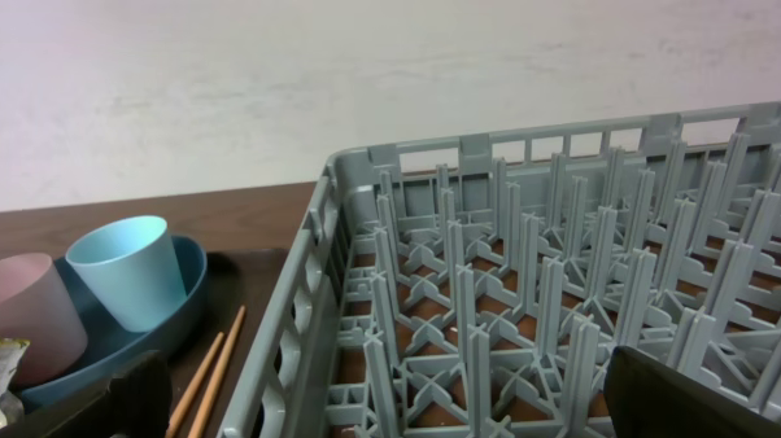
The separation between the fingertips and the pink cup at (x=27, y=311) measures 33.4 cm.
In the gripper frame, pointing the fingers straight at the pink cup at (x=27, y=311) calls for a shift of 26.3 cm left and 10.6 cm down.
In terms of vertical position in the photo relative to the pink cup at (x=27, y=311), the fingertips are further down.
